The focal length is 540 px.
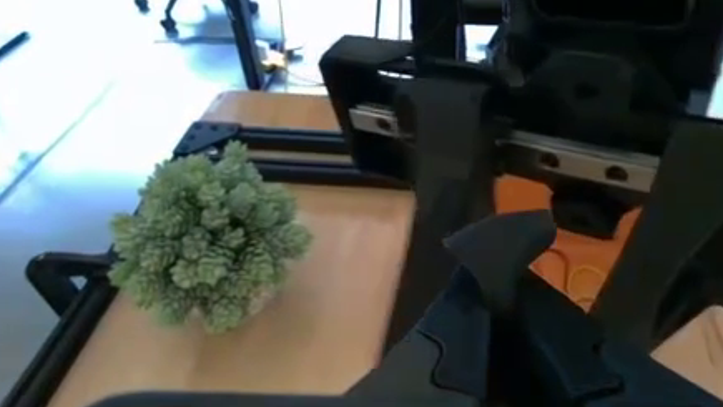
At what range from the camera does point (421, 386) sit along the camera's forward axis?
60mm

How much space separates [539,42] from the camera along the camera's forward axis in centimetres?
15.4

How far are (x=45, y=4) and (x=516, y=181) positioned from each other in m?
3.64

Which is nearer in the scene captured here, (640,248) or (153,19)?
(640,248)

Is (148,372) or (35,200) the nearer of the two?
(148,372)

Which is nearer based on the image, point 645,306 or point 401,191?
point 645,306

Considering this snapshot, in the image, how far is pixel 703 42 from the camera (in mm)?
134

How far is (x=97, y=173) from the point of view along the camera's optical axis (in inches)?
81.63

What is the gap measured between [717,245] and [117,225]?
404 millimetres

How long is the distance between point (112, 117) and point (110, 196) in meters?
0.51

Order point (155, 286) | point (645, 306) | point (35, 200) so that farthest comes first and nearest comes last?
point (35, 200)
point (155, 286)
point (645, 306)

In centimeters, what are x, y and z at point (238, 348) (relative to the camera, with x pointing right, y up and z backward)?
(-10.1, -12.1, -46.8)

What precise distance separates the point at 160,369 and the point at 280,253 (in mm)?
144

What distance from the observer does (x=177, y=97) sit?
94.40 inches

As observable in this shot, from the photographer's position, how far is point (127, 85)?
2.51 meters

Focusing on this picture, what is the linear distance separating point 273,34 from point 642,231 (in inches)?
97.37

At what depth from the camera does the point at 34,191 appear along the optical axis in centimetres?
202.7

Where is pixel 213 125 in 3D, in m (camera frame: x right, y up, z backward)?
(-0.175, 0.095, -0.675)

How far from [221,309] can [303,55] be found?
2059 mm

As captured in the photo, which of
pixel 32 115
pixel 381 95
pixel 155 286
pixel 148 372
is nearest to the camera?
pixel 381 95

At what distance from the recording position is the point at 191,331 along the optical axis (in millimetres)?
486

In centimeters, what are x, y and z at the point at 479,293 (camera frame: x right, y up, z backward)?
(2.0, -1.5, -8.8)

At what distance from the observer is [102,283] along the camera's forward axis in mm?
516
